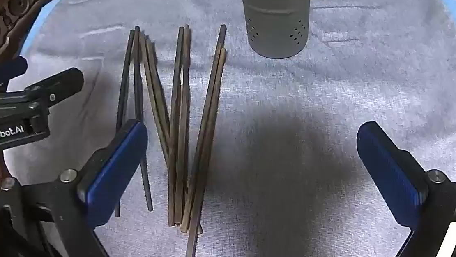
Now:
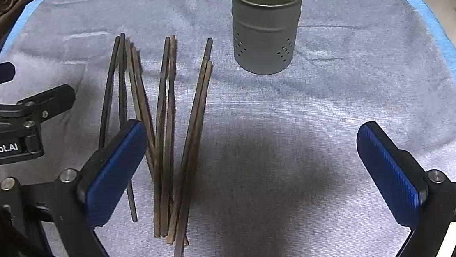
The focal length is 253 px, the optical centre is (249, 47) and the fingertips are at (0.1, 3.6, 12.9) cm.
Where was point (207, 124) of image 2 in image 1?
[222, 111]
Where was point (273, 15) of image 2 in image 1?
out of view
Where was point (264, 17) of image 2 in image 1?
[274, 0]
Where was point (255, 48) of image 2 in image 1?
[267, 32]
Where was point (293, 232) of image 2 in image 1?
[308, 219]
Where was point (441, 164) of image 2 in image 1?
out of view
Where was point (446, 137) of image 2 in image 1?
out of view
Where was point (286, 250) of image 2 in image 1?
[301, 238]
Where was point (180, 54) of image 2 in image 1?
[195, 43]
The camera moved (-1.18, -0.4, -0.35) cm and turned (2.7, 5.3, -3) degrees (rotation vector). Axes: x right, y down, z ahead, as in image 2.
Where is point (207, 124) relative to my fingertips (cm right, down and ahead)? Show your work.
Same point in image 1: (222, 111)
Lens distortion: small
With the camera's turn undone = (222, 111) rotated by (-2.7, -5.3, 3) degrees = (194, 123)
Shift in x = 194 − 207 = -13 px
Pixels from centre = 194 − 249 = -55 px
Depth = (focal length × move right − pixels from centre × move ahead) ÷ shift = (253 × (-1.18) − (-55) × (-0.35)) ÷ (-13) = (-298.54 − 19.25) ÷ (-13) = -317.79 ÷ (-13) = 24.4 cm
Right of the camera ≈ -4.3 cm
Down from the camera ≈ 7.7 cm
From the fingertips = (right, down, depth) − fingertips = (-4.3, 7.7, 24.4) − (0.1, 3.6, 12.9) = (-4.4, 4.1, 11.5) cm
Between the fingers? no
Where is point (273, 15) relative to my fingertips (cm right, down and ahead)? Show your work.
Same point in image 1: out of view, so can't triangulate
Depth ≈ 24.0 cm
Right of the camera = (x − centre x) × depth ÷ focal length = (273 − 249) × 24.0 ÷ 253 = 2.3 cm
Down from the camera = (y − centre y) × depth ÷ focal length = (15 − 47) × 24.0 ÷ 253 = -3.0 cm
From the fingertips = (right, down, depth) − fingertips = (2.3, -3.0, 24.0) − (0.1, 3.6, 12.9) = (2.2, -6.6, 11.1) cm
Between the fingers? no
